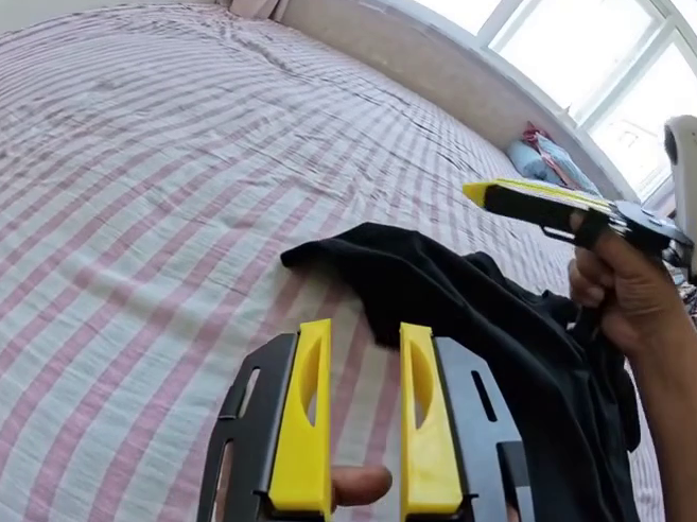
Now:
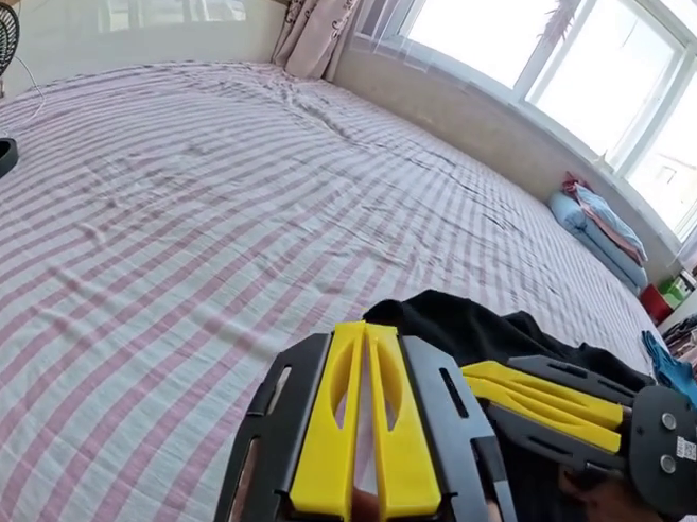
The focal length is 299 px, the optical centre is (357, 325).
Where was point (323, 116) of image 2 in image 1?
[263, 50]
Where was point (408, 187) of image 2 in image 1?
[353, 119]
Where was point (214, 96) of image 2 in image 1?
[143, 34]
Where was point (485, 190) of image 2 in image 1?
[440, 130]
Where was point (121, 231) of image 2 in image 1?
[6, 182]
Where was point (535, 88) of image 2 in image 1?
[500, 36]
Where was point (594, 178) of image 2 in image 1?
[556, 130]
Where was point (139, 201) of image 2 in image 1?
[31, 145]
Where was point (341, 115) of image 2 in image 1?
[284, 50]
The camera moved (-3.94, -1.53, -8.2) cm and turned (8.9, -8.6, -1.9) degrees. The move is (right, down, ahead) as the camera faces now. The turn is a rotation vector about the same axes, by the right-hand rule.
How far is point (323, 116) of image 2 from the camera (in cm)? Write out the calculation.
Match in image 1: (263, 50)
Lens distortion: too large to triangulate
Depth by eye ≈ 102.4 cm
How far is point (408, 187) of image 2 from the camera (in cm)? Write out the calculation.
Match in image 1: (353, 119)
Lens distortion: too large to triangulate
Depth by eye ≈ 79.9 cm
